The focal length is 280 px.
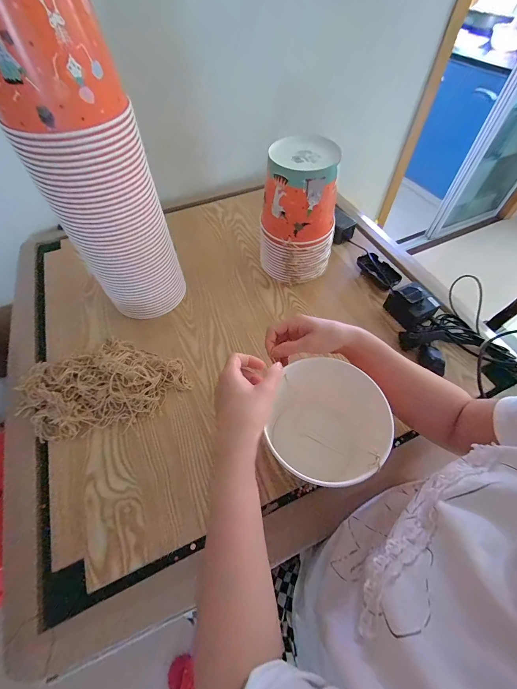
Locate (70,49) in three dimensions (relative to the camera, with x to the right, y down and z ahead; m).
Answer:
(-0.195, -0.306, 0.290)

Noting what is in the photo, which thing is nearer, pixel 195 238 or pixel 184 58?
pixel 195 238

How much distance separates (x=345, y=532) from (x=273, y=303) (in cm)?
43.0

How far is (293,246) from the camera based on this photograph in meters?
0.562

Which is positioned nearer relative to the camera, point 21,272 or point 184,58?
point 21,272

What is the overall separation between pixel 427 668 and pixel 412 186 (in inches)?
102.57

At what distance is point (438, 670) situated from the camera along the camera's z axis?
168 mm

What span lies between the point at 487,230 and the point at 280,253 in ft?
7.584

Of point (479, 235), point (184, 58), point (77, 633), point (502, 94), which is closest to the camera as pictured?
point (77, 633)

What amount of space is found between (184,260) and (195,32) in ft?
2.397

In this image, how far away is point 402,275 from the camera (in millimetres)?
634

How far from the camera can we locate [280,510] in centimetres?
41.7

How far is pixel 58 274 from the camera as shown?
67.4cm

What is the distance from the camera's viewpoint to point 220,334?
1.910 ft

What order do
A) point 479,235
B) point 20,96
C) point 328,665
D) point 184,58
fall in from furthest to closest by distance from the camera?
point 479,235 → point 184,58 → point 20,96 → point 328,665

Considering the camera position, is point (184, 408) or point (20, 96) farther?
point (184, 408)

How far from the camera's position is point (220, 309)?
0.623m

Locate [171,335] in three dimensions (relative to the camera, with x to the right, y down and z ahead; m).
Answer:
(-0.182, -0.019, 0.587)

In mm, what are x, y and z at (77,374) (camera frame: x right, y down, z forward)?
(-308, 51, 478)

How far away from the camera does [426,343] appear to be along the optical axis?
546 mm

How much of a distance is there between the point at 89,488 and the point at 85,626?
15.8 centimetres

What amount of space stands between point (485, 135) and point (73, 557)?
7.891 ft

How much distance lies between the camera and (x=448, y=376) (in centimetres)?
51.4
